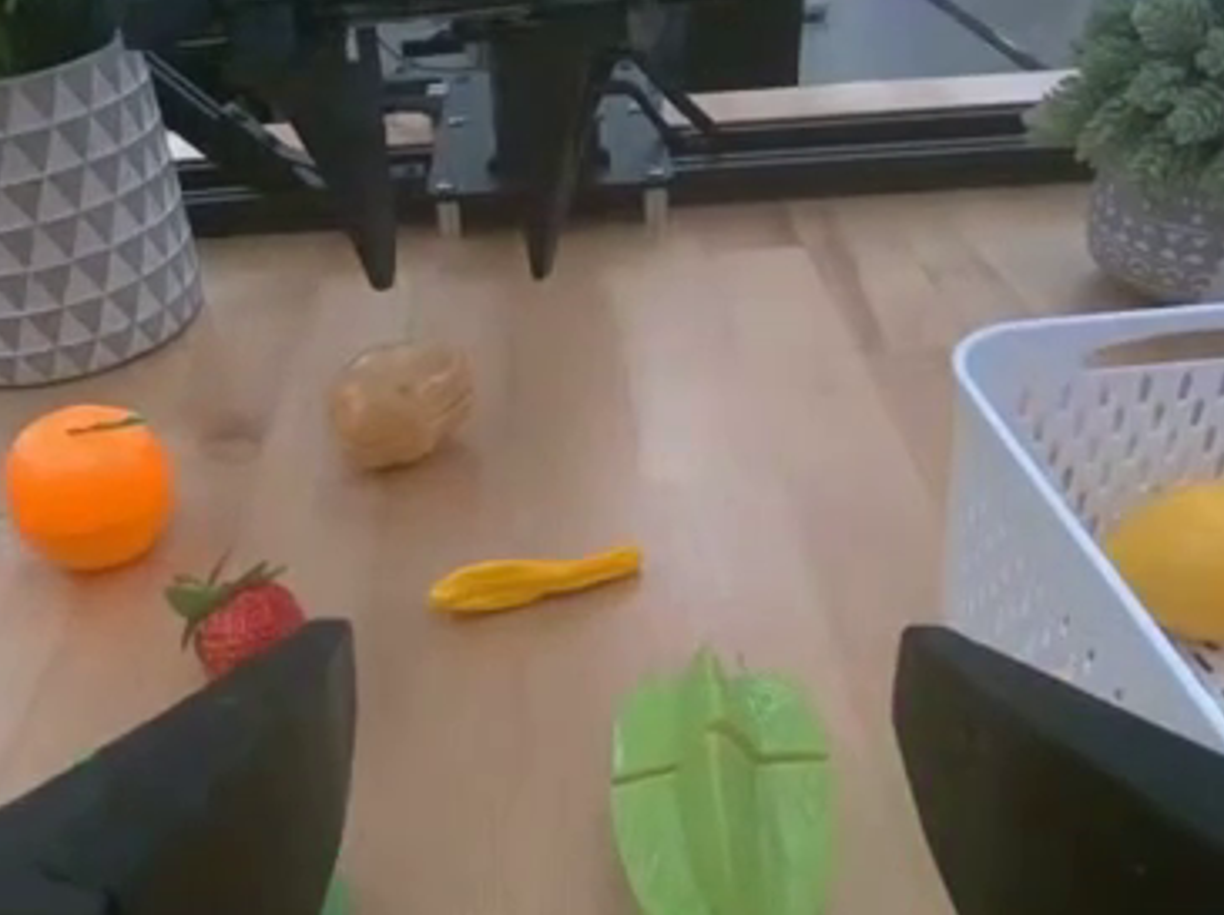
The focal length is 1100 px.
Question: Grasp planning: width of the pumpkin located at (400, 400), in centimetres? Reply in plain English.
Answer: I'd put it at 5cm.

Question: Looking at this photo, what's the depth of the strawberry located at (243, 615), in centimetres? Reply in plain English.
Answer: About 30cm from the camera.

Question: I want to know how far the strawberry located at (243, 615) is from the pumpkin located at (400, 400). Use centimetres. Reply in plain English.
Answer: approx 11cm

